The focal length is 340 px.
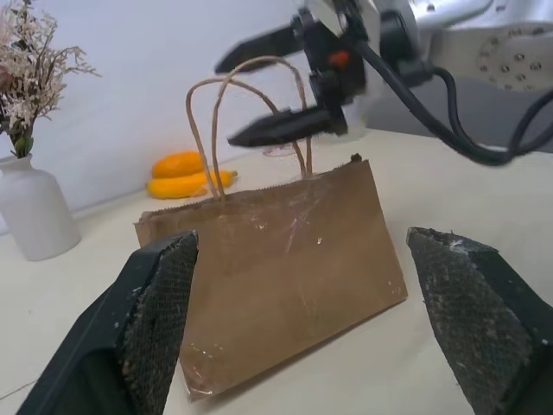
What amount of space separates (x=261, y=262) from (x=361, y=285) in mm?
91

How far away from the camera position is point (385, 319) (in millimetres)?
285

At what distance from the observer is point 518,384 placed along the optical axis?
6.0cm

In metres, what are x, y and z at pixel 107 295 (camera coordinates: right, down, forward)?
(-0.033, 0.017, 0.066)

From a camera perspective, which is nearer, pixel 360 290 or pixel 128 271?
pixel 128 271

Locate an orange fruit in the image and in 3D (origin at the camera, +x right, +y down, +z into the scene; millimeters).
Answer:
(186, 172), at (-178, -73, 679)

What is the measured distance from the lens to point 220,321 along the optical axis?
23.3 centimetres

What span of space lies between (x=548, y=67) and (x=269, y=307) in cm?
24.6

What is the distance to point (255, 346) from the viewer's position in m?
0.241

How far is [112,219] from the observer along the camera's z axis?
0.585 m

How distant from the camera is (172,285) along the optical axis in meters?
0.080

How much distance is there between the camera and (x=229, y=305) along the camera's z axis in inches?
9.31

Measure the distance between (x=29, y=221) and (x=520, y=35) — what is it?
565 millimetres

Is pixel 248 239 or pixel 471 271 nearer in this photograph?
pixel 471 271

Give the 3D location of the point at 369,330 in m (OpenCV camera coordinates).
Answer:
(0.077, 0.100, 0.278)

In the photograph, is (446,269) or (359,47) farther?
(359,47)

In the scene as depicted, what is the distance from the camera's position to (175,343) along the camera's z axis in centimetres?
8.2

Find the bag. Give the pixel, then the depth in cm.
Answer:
(286, 259), 25.6 cm

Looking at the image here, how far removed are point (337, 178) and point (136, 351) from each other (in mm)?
236
